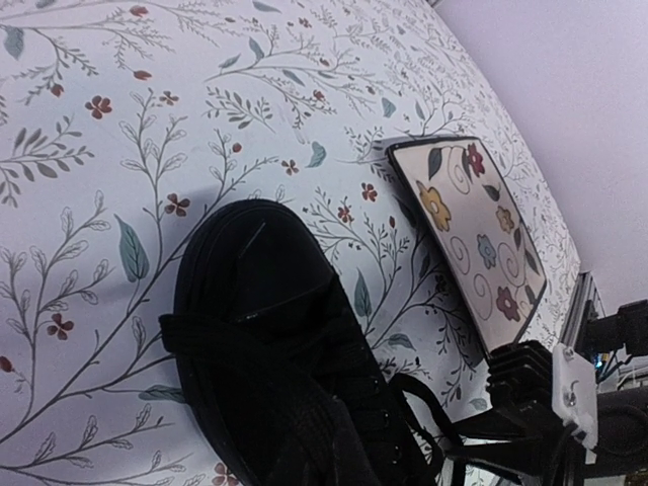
As seen in the photo, which lies farther from the camera: pixel 544,52 or pixel 335,188? That's pixel 544,52.
Tell me the distance between pixel 494,413 and the shoe at pixel 263,303. Give it in millimeters. I'd say 175 millimeters.
Can you see whether pixel 494,413 or the shoe at pixel 263,303 is farther from the camera? It would be pixel 494,413.
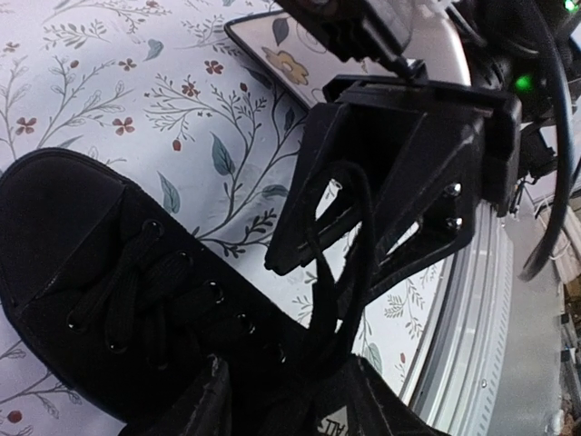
As seen in the photo, which lies farther from the camera: pixel 155,160 or pixel 467,171? That's pixel 155,160.
Tell me the distance between pixel 54,278 and pixel 155,160. Give it in millimeters. I'd say 96 millimeters.
Can you see whether pixel 182,69 or pixel 147,417 is farther from the camera? It would be pixel 182,69.
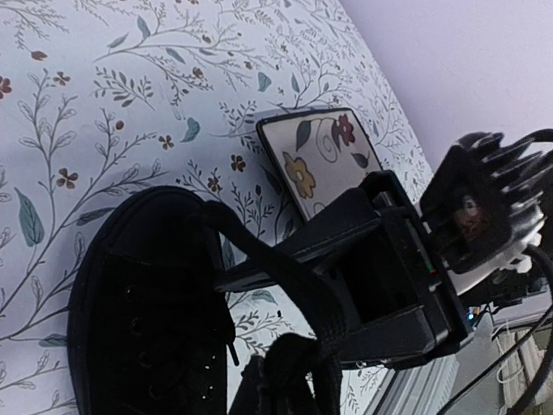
As seen in the photo, which lies farther from the camera: the shoe at pixel 146,321 or pixel 511,168? That's the shoe at pixel 146,321.
Tell me the distance between pixel 134,134 and the shoe at pixel 146,321. Give it in millimeters. I'd say 135 millimeters.
Can you see whether pixel 337,88 or pixel 362,342 is farther from the camera? It would be pixel 337,88.
